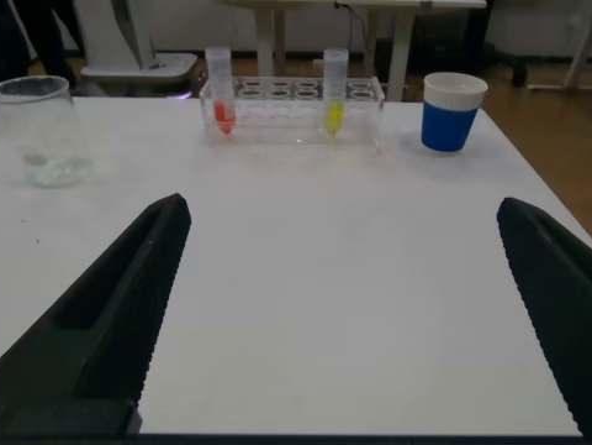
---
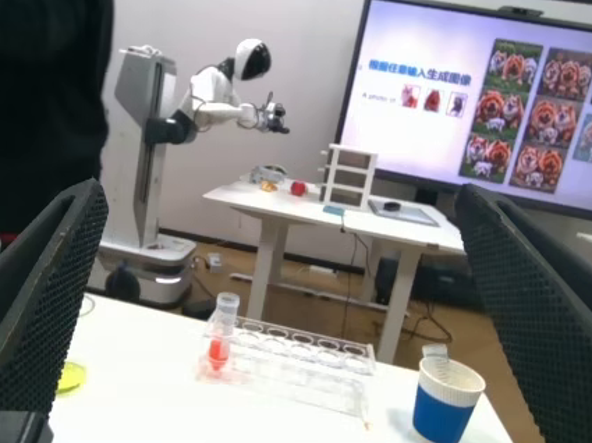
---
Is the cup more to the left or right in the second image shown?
Right.

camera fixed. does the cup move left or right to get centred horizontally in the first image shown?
Left.

